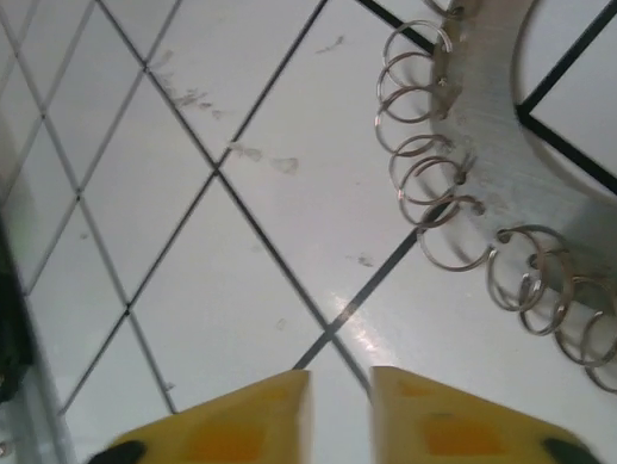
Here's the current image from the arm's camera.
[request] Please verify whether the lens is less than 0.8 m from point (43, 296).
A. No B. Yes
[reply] B
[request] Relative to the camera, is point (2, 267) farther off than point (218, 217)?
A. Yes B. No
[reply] A
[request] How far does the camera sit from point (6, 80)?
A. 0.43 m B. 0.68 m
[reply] A
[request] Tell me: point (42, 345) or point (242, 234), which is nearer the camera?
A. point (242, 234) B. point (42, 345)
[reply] A
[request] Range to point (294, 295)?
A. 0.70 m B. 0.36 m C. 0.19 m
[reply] C
